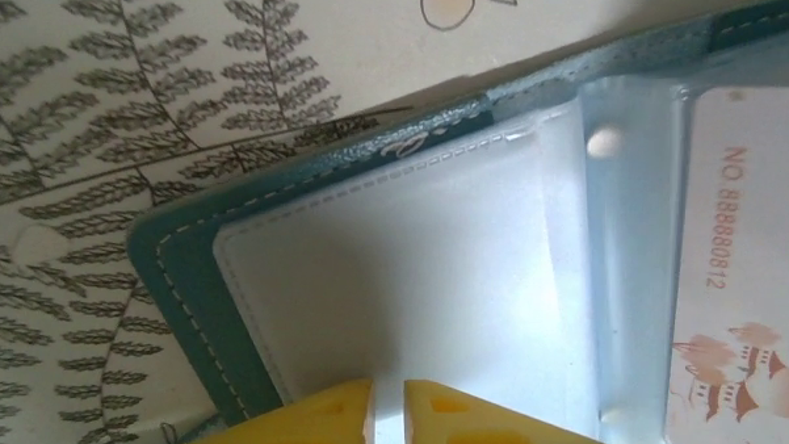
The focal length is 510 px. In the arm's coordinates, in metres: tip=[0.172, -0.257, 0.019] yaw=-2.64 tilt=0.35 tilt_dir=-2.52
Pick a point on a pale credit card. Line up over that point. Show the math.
Pale credit card: at (733, 365)
Spot straight below the gripper: (375, 375)
Error right in the image ≈ 0.053 m
Error up in the image ≈ 0.011 m
Image right, in the arm's axes = (cos(yaw), sin(yaw)) = (cos(-2.64), sin(-2.64)) = (-0.877, -0.481)
Image up, in the arm's axes = (-sin(yaw), cos(yaw)) = (0.481, -0.877)
Move = error right * image right + error up * image up = 0.053 * (-0.877, -0.481) + 0.011 * (0.481, -0.877) = (-0.041, -0.035) m
Goal = tip + move = (0.172, -0.257) + (-0.041, -0.035) = (0.131, -0.292) m
Distance to move = sqrt((-0.041)^2 + (-0.035)^2) = 0.054 m
Lined up before the move (within 0.02 m)? 0.054 >= 0.02, so no
